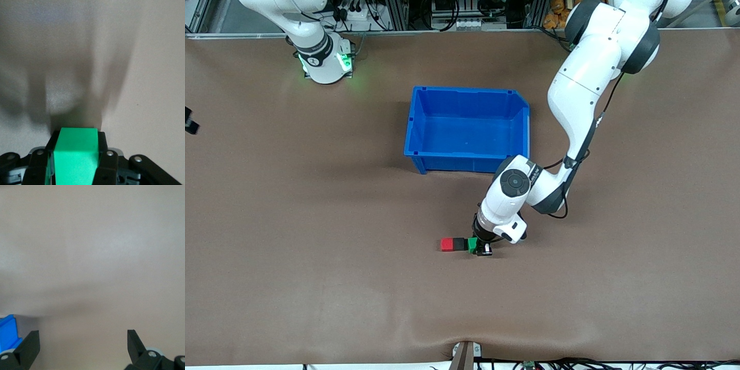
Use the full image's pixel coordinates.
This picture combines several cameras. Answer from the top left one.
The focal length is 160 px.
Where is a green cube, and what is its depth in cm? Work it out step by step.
Pixel: (76, 154)
Endpoints: (53, 156), (98, 156)
Size in pixels = 98 - 53 = 45 px
Actual size: about 3.4 cm
Depth = focal length * actual size / size in pixels = 160 * 3.4 / 45 = 12.1 cm
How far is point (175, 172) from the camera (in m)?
0.218
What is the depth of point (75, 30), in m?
0.123
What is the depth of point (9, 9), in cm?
11.0
